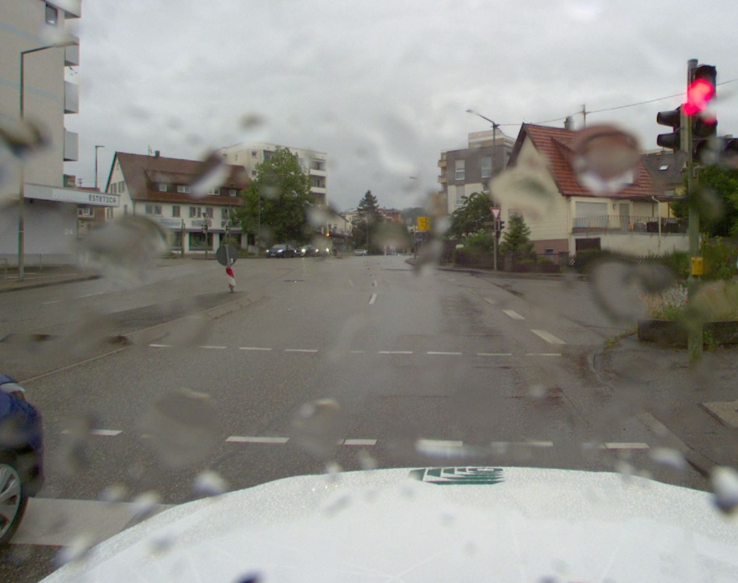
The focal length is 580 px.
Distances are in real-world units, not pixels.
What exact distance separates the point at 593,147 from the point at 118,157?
205ft

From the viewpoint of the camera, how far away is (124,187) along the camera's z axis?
75.5 meters

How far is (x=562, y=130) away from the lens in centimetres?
3600

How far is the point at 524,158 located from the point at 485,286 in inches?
728

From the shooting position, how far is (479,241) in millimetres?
36855

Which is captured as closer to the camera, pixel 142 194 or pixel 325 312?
pixel 325 312

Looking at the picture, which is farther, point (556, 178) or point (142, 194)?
point (142, 194)

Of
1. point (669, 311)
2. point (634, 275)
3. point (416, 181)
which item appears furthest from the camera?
point (416, 181)

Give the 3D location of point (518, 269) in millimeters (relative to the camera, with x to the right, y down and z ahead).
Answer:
(8313, -1170, 31207)

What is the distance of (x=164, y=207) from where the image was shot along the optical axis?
251 ft

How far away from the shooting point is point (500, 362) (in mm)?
7489

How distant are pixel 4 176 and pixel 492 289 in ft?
85.3

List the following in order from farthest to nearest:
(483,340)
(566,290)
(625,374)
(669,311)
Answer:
(566,290) > (483,340) > (669,311) > (625,374)

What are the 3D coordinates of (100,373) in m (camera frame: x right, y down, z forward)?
(-3.13, 0.93, 7.55)

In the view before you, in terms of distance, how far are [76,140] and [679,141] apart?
36.1m

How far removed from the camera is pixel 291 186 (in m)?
76.6

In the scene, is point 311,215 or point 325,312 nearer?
point 325,312

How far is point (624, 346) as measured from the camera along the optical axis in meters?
7.77

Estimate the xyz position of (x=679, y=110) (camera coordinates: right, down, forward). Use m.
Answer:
(3.61, -2.07, 6.22)

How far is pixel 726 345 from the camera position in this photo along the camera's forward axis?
288 inches

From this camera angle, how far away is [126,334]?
381 inches

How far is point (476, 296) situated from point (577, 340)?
24.7 ft

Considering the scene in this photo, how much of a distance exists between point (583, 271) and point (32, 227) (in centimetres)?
2872
